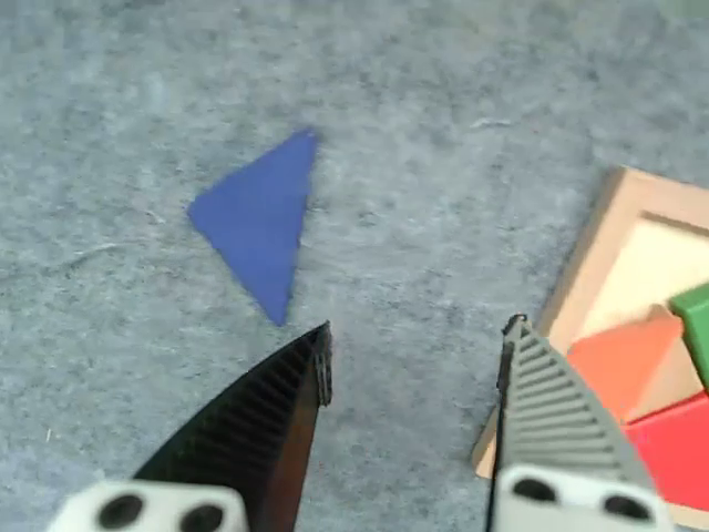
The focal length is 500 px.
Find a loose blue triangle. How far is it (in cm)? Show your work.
Location: (259, 223)
Endpoints: (189, 208), (302, 228)
Size in the image = √((302 - 189)² + (228 - 208)²) = 115 px
Physical size ≈ 3.3 cm
Depth = focal length · physical size / size in the image = 500 · 3.3 / 115 = 14.3 cm
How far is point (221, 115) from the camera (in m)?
0.14
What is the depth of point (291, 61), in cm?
13.7
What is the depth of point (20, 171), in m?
0.15
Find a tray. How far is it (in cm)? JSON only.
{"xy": [598, 261], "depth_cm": 15.2}
